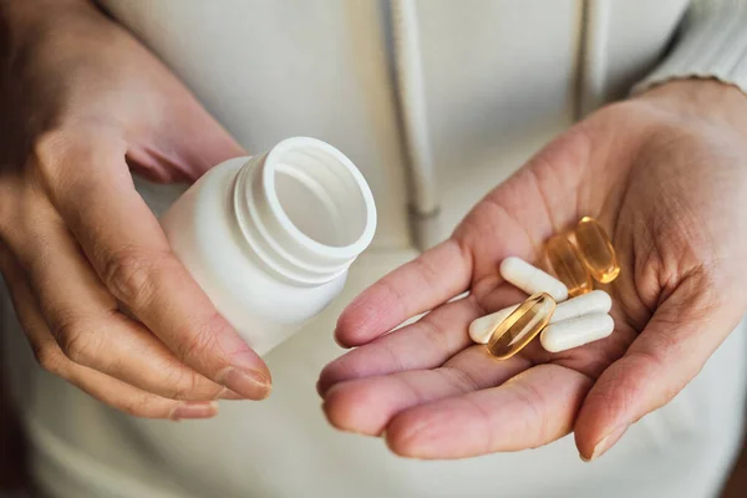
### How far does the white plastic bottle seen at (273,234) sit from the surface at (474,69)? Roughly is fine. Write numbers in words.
thirteen centimetres

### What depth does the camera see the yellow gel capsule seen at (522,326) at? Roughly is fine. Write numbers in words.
thirty-three centimetres

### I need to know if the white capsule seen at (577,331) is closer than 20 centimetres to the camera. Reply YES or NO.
NO

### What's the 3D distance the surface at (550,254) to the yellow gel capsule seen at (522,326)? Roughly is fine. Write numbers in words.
five centimetres

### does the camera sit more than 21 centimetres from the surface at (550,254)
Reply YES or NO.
YES

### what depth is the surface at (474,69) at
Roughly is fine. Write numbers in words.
thirty-nine centimetres

